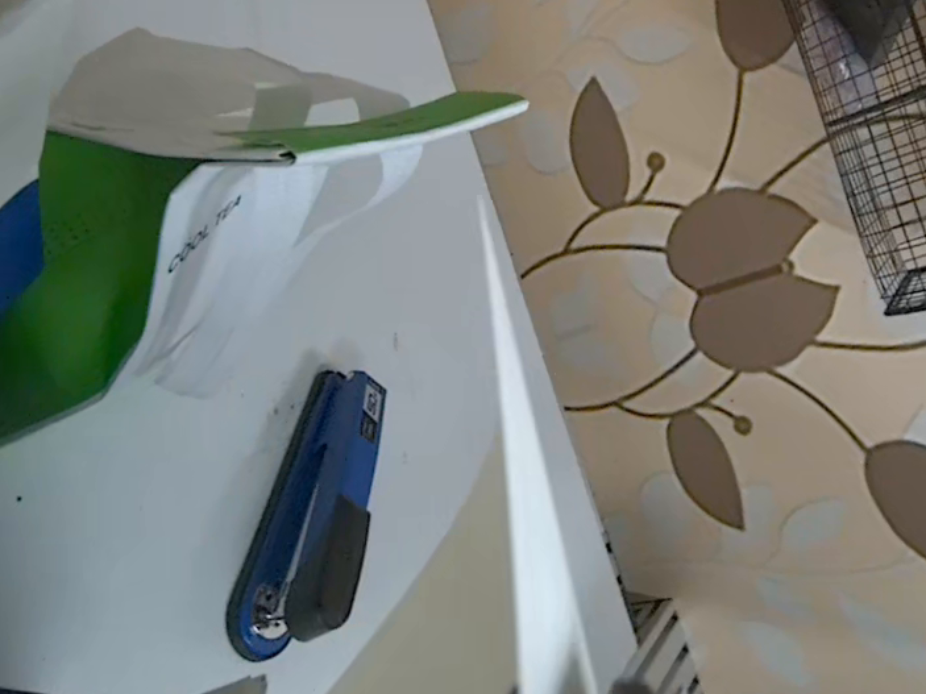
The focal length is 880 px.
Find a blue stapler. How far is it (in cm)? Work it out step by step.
Pixel: (293, 597)
Edge pixels: (268, 501), (367, 539)
Apparent size = √((367 - 268)² + (539 - 501)²) = 106 px
True size ≈ 6.0 cm
Depth = focal length · true size / apparent size = 880 · 6.0 / 106 = 49.8 cm
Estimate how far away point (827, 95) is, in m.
0.618
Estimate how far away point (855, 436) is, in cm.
74.0
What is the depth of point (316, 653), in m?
0.502
